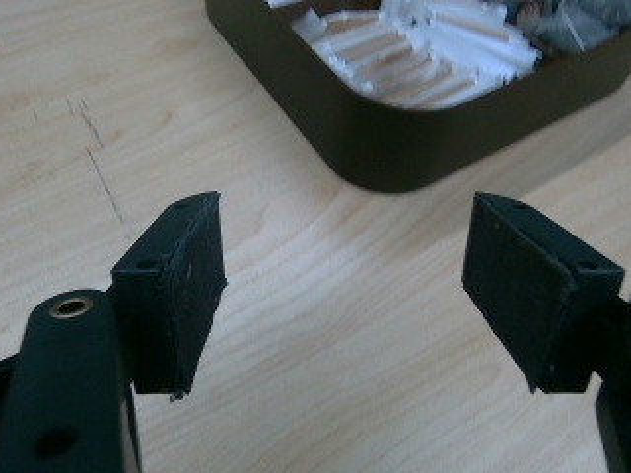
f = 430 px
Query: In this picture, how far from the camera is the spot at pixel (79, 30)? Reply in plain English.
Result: Maybe 31.8 centimetres.
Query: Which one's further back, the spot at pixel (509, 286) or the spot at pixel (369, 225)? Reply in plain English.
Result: The spot at pixel (369, 225) lies farther out.
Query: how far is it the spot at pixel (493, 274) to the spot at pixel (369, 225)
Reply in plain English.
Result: About 14.0 centimetres apart.
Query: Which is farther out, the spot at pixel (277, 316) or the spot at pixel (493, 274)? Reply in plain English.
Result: The spot at pixel (277, 316) sits farther back.
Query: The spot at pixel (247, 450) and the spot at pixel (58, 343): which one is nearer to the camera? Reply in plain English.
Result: The spot at pixel (58, 343).
